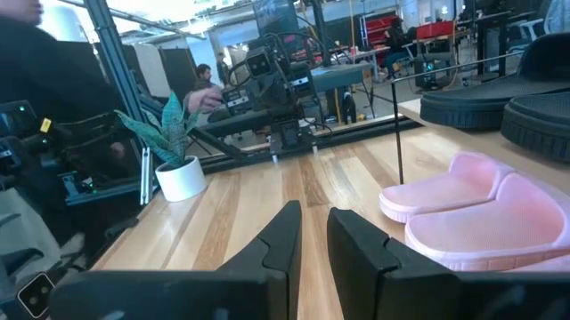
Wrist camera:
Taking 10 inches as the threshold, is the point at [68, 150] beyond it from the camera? yes
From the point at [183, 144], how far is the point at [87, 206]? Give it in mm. about 361 millimeters
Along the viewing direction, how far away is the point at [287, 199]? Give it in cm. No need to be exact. about 54 centimeters
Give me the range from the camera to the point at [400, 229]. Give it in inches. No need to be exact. about 15 inches
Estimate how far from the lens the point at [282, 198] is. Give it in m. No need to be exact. about 0.54 meters
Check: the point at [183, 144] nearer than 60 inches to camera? yes
